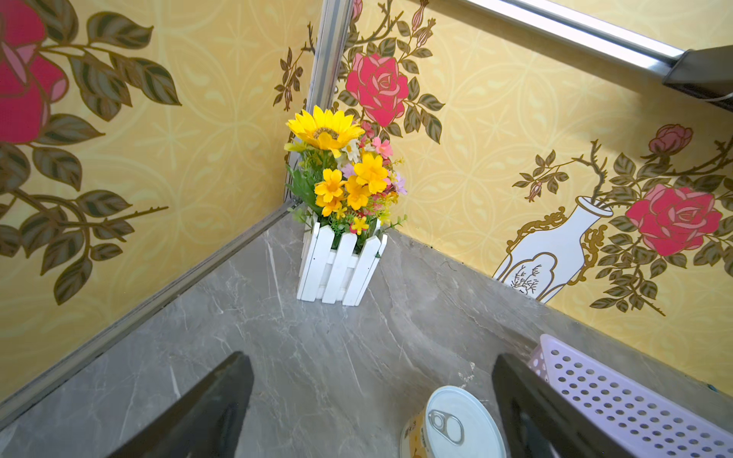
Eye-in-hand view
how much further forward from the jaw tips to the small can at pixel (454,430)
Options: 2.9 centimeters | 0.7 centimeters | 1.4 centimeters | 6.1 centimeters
6.1 centimeters
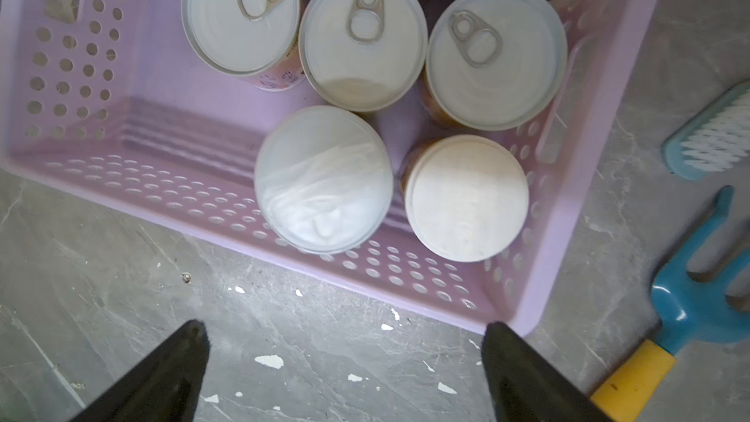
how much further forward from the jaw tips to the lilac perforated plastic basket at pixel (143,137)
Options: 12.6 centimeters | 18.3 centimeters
18.3 centimeters
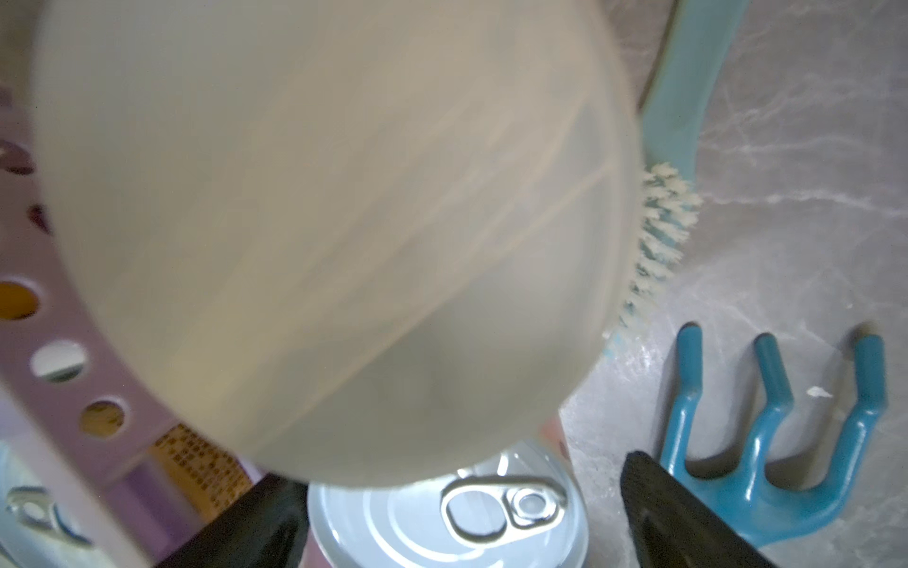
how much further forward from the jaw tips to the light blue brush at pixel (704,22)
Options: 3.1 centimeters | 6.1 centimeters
6.1 centimeters
